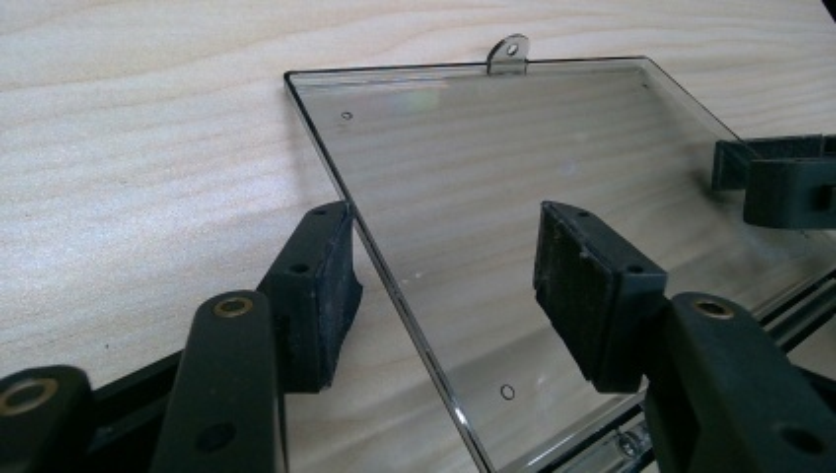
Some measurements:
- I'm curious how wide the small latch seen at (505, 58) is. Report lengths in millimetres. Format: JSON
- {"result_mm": 14}
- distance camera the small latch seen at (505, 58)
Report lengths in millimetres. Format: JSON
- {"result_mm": 173}
